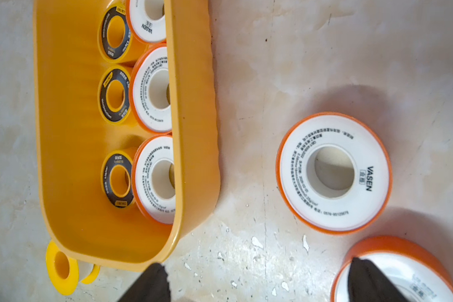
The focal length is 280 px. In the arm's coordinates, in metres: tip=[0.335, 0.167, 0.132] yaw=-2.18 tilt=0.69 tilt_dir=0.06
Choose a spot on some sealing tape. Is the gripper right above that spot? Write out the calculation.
Sealing tape: pixel (334, 169)
Where the gripper would land: (329, 211)
Error right in the picture ≈ -0.002 m
Error up in the picture ≈ 0.022 m
Picture right, in the arm's axes = (cos(yaw), sin(yaw)) = (cos(-2.18), sin(-2.18)) = (-0.572, -0.820)
Picture up, in the arm's axes = (-sin(yaw), cos(yaw)) = (0.820, -0.572)
Move = error right × picture right + error up × picture up = -0.002 × (-0.572, -0.820) + 0.022 × (0.820, -0.572) = (0.019, -0.011) m
Target = tip + move = (0.335, 0.167) + (0.019, -0.011) = (0.354, 0.156) m
Distance to move = √(0.019² + (-0.011)²) = 0.022 m
Lined up (within 0.02 m)? 0.022 ≥ 0.02, so no
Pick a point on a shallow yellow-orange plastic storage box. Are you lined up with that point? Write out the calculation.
Shallow yellow-orange plastic storage box: pixel (104, 234)
Where the gripper would land: (329, 211)
Error right in the picture ≈ -0.192 m
Error up in the picture ≈ -0.038 m
Picture right, in the arm's axes = (cos(yaw), sin(yaw)) = (cos(-2.18), sin(-2.18)) = (-0.572, -0.820)
Picture up, in the arm's axes = (-sin(yaw), cos(yaw)) = (0.820, -0.572)
Move = error right × picture right + error up × picture up = -0.192 × (-0.572, -0.820) + (-0.038) × (0.820, -0.572) = (0.079, 0.179) m
Target = tip + move = (0.335, 0.167) + (0.079, 0.179) = (0.414, 0.346) m
Distance to move = √(0.079² + 0.179²) = 0.196 m
Lined up (within 0.02 m)? 0.196 ≥ 0.02, so no
